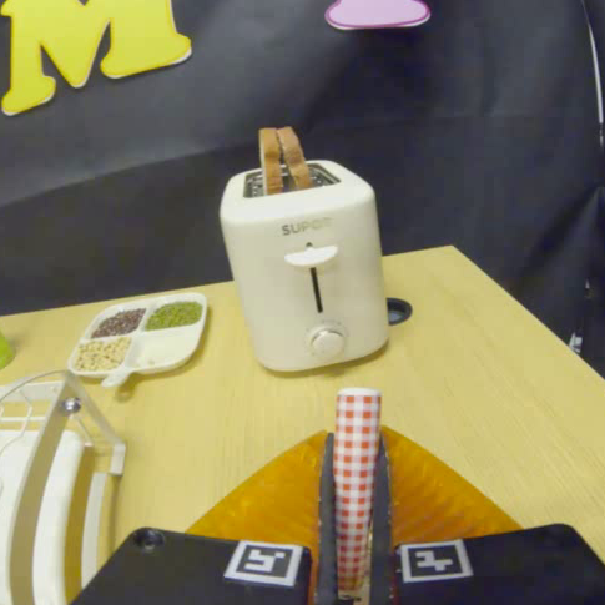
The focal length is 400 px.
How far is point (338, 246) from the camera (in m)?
0.274
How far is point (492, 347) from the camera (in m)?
0.349
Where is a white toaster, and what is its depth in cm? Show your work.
Location: (302, 243)
Edge pixels: (234, 278), (380, 252)
Apparent size = √((380 - 234)² + (278 - 252)²) = 148 px
Real size ≈ 10.8 cm
Depth = focal length × real size / apparent size = 400 × 10.8 / 148 = 29.2 cm
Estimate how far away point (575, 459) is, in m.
0.205
